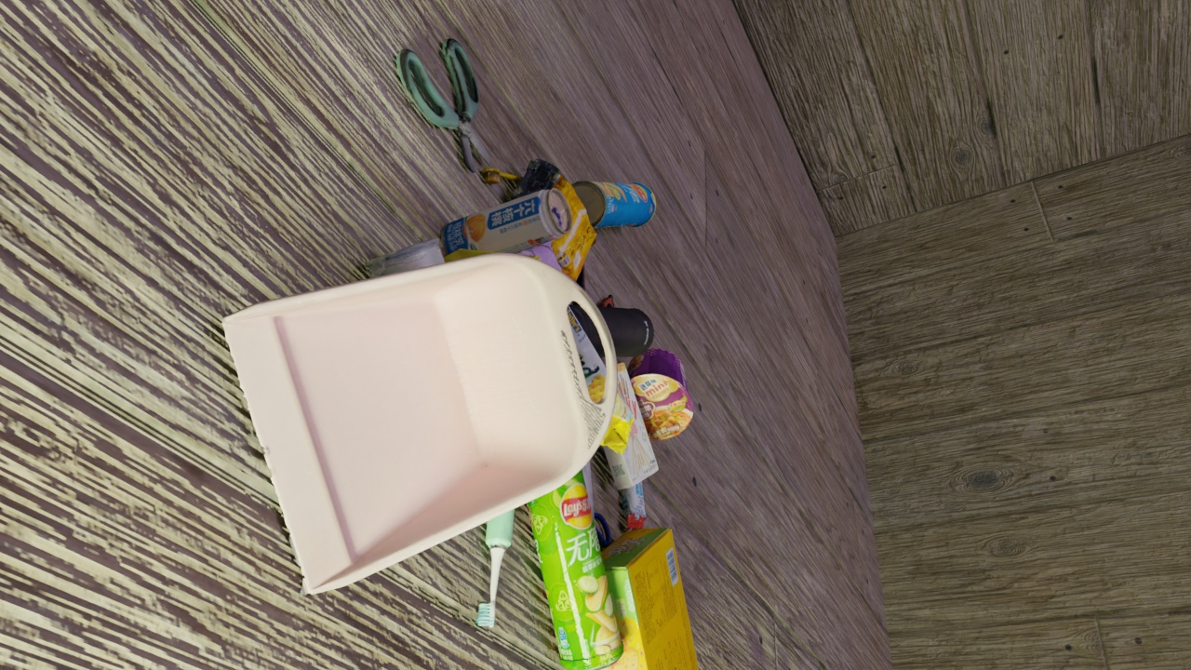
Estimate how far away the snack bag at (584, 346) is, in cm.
87.5
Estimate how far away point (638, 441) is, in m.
1.115
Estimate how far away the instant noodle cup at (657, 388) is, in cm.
122.4
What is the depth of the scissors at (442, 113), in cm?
99.3
